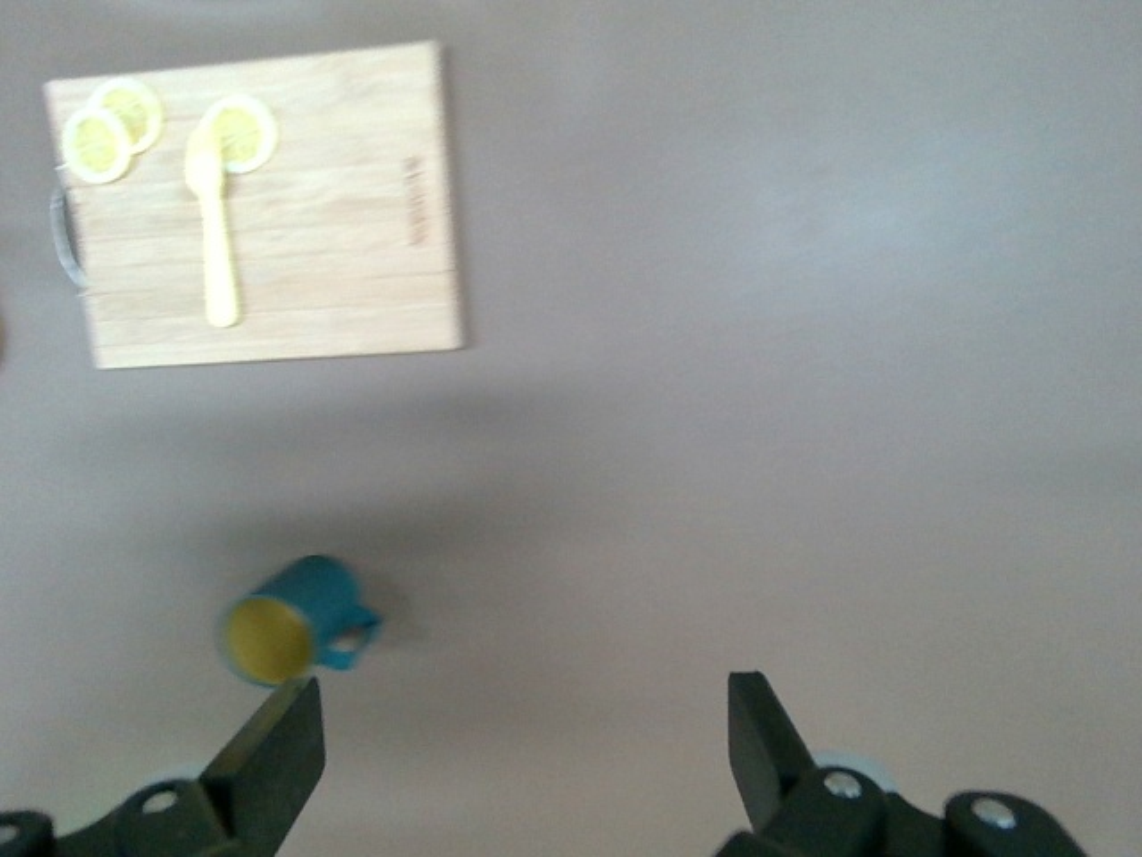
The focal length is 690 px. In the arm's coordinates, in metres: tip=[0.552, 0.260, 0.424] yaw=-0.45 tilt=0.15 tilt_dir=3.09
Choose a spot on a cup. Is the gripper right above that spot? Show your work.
Cup: pixel (304, 620)
Going straight down, the gripper lands at: (627, 414)
Offset right in the picture ~ -0.247 m
Offset up in the picture ~ -0.149 m
Picture right, in the arm's axes = (cos(yaw), sin(yaw)) = (cos(-0.45), sin(-0.45)) = (0.900, -0.435)
Picture up, in the arm's axes = (-sin(yaw), cos(yaw)) = (0.435, 0.900)
Move = offset right * picture right + offset up * picture up = -0.247 * (0.900, -0.435) + (-0.149) * (0.435, 0.900) = (-0.287, -0.027) m
New position = tip + move = (0.552, 0.260) + (-0.287, -0.027) = (0.265, 0.233) m
Distance to move = sqrt((-0.287)**2 + (-0.027)**2) = 0.288 m
Lined up (within 0.02 m)? 0.288 >= 0.02, so no
